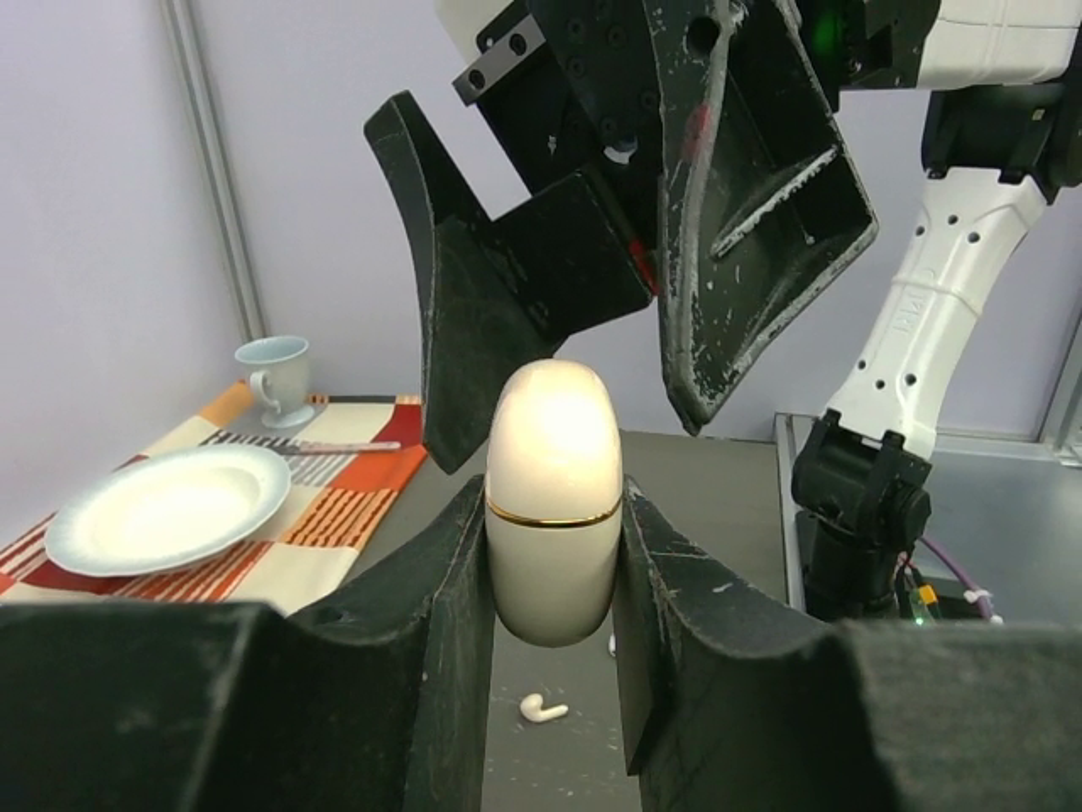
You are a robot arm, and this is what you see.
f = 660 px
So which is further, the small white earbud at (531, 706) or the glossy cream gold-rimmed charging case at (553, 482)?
It's the small white earbud.
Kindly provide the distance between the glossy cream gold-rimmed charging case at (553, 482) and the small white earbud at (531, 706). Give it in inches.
About 15.4 in apart.
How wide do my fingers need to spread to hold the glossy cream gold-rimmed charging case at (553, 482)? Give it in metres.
Probably around 0.022 m.
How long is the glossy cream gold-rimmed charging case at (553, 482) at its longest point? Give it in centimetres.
About 5.1 cm, I think.
